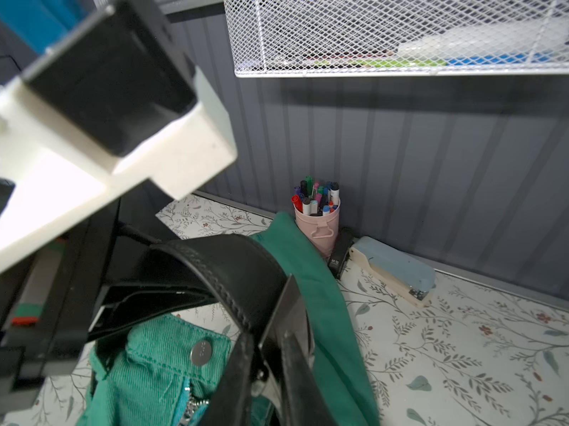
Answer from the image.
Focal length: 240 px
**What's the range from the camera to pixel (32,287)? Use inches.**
It's about 2.9 in away.

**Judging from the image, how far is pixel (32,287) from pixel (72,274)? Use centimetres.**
roughly 1.1 cm

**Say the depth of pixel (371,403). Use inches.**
Depth: 12.9 in.

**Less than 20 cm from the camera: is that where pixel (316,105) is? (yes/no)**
no

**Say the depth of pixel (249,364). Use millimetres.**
It's about 74 mm away.

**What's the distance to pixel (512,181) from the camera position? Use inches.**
About 15.0 in.

